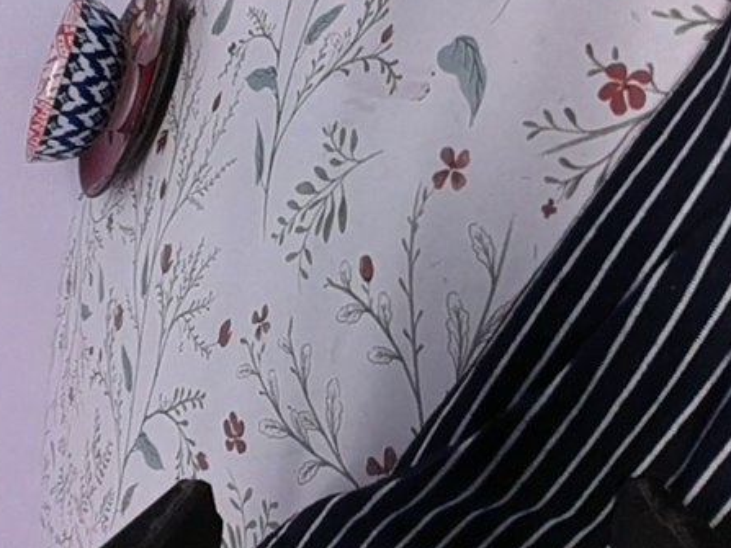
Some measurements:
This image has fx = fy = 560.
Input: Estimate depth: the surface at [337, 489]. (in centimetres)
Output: about 15.9 cm
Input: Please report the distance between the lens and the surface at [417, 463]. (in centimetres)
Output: about 13.2 cm
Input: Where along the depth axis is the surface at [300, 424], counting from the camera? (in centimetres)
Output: about 17.5 cm
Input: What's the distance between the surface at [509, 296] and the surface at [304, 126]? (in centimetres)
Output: about 10.4 cm
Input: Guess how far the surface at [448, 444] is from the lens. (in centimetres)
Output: about 12.6 cm
